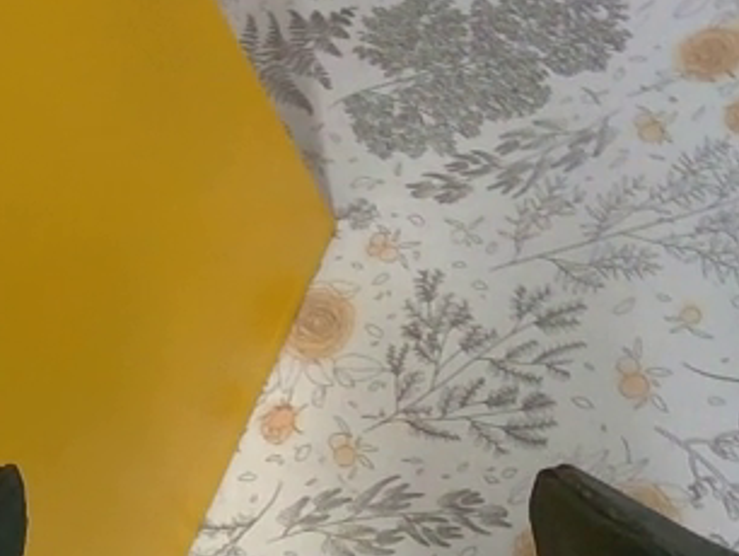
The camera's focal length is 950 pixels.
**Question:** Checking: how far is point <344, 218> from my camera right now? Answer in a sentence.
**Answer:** Its depth is about 50.8 cm.

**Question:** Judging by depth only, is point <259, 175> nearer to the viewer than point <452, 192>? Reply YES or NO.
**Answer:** YES

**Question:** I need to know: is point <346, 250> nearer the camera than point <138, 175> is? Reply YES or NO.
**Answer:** NO

